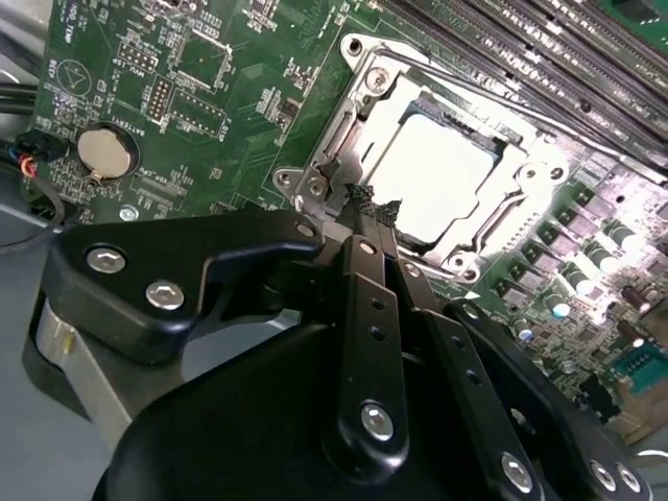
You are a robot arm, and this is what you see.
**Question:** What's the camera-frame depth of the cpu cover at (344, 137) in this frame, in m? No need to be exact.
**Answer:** 0.15 m.

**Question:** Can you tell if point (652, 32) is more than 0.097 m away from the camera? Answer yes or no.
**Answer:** Yes.

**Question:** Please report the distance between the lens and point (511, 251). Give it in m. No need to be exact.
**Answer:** 0.18 m.

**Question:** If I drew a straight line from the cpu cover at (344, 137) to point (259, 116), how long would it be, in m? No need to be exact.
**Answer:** 0.03 m.

